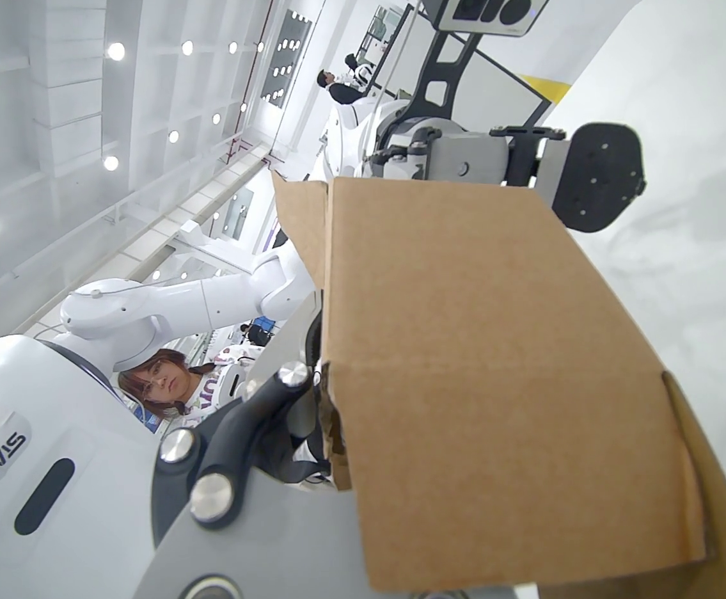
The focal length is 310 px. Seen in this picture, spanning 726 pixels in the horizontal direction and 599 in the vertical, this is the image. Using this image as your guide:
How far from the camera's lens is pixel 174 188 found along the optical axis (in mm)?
5564

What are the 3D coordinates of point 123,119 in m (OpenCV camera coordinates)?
(-3.443, -2.585, 3.849)

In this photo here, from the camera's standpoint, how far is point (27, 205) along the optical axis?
3202 millimetres

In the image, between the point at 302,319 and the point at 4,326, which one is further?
the point at 4,326

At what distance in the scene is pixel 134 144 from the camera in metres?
4.251

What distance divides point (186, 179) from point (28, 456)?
22.543 ft

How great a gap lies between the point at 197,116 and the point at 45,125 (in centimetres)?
270.6

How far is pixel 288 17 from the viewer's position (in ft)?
18.282

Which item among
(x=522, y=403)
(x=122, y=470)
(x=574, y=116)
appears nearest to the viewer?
(x=522, y=403)

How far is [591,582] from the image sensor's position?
0.057 m

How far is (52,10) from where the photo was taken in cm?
242.3

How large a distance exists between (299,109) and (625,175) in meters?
7.511

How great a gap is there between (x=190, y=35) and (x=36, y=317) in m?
4.774

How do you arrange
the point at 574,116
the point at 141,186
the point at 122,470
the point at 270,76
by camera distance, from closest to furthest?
the point at 122,470
the point at 574,116
the point at 141,186
the point at 270,76

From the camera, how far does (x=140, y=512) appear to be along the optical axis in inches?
12.29

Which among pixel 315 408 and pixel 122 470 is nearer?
pixel 315 408

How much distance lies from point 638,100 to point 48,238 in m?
5.731

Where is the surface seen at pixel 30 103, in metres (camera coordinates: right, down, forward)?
(-3.739, -2.191, 2.763)

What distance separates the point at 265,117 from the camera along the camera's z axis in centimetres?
645.8

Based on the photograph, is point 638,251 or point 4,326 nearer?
point 638,251

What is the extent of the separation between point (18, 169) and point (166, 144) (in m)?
2.325

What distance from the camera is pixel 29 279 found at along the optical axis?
11.514 feet

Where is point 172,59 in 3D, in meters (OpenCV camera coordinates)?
(-2.902, -3.656, 4.081)
